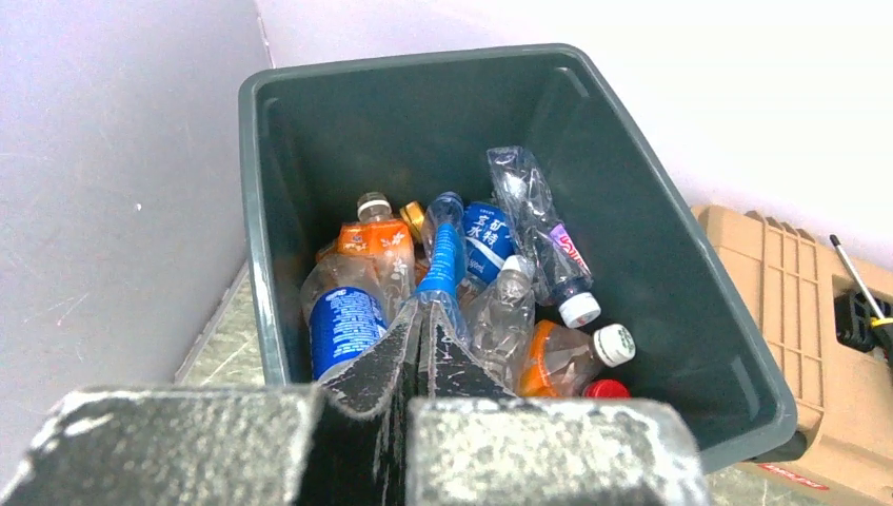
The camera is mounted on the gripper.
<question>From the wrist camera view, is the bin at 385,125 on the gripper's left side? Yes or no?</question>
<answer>Yes.</answer>
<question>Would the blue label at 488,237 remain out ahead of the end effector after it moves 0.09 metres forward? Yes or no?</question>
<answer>Yes.</answer>
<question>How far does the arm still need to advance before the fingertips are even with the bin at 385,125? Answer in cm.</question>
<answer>23.4 centimetres in the pointing direction.</answer>
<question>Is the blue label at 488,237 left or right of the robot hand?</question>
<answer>That's right.</answer>
